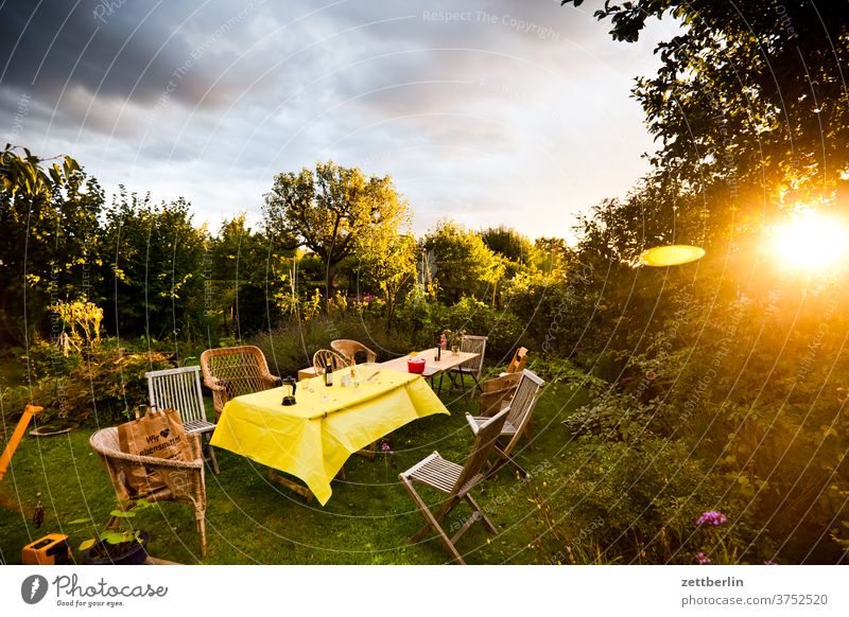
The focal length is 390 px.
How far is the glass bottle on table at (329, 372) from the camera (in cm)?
505.5
